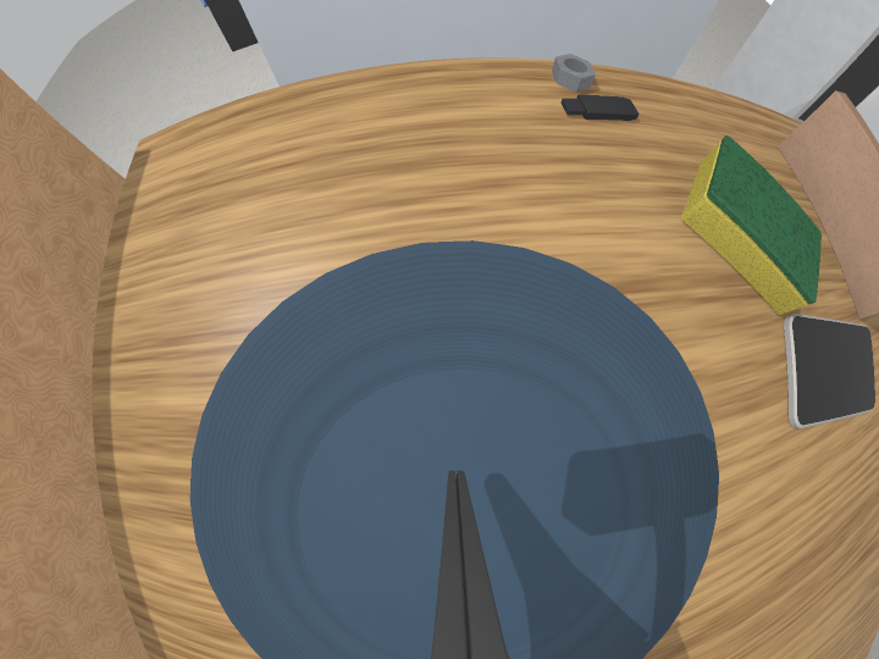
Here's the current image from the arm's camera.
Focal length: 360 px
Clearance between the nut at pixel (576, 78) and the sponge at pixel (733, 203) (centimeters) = 9.2
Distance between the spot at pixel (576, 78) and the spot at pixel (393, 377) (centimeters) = 21.7
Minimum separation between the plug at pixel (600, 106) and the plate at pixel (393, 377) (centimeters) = 11.1
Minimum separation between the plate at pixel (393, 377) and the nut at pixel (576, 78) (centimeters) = 14.0
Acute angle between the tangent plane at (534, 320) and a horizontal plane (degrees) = 11
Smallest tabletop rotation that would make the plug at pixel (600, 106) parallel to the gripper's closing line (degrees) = 12
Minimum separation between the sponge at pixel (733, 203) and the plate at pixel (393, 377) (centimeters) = 7.8
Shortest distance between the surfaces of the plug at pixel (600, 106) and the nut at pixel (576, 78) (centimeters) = 1.0
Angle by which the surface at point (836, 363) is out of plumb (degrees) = 90
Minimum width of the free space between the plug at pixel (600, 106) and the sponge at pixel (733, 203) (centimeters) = 5.4
